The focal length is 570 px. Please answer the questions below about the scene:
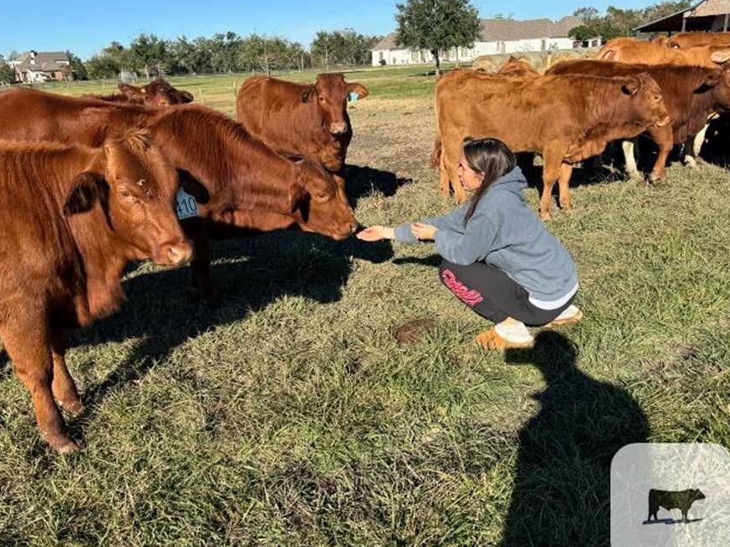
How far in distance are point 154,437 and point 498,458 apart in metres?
2.06

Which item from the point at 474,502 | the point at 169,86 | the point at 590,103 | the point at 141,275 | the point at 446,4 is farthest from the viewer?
the point at 446,4

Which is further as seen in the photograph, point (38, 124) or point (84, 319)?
point (38, 124)

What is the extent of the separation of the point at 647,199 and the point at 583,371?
208 inches

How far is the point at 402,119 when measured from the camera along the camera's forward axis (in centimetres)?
2064

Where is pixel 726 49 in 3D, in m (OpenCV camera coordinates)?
(7.29, -4.51, 11.84)

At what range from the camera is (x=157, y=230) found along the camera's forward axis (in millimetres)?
3379

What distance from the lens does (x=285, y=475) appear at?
3128 mm

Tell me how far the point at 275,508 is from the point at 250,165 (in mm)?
3102

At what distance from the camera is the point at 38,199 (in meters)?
3.28

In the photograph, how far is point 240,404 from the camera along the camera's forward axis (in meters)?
3.83

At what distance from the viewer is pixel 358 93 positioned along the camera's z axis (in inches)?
358

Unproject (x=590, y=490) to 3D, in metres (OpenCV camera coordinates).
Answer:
(1.12, 1.08, 2.83)

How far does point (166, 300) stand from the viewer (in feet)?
18.6

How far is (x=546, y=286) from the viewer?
4.02 metres

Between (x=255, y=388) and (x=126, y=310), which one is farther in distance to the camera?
(x=126, y=310)

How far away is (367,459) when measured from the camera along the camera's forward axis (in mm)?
3204

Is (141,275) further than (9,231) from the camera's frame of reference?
Yes

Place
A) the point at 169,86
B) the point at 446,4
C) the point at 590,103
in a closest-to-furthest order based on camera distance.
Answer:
the point at 590,103, the point at 169,86, the point at 446,4

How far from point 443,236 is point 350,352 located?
116 centimetres

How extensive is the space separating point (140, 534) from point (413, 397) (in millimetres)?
1806

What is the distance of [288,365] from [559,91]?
19.6 feet

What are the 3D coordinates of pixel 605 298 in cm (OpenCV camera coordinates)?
(210, 22, 503)
